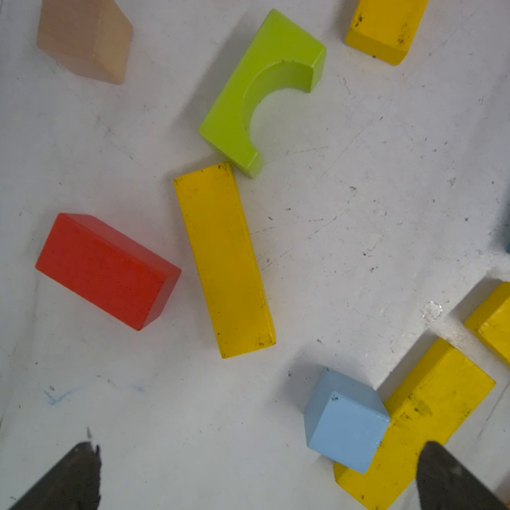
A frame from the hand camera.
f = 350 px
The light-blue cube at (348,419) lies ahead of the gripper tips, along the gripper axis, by 5.4 centimetres.
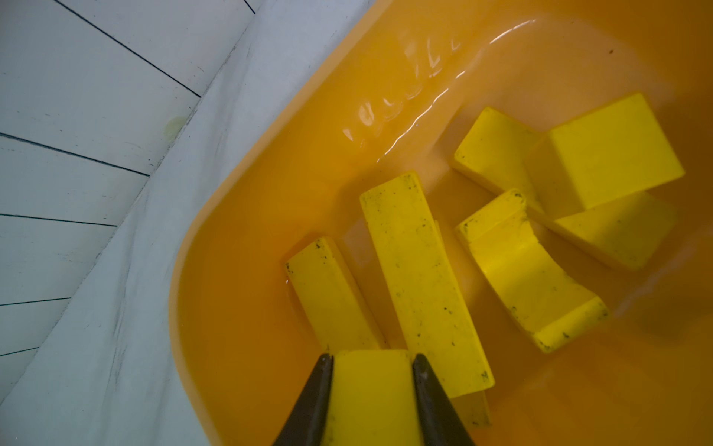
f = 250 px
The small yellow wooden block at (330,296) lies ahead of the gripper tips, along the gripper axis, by 3.8 centimetres.
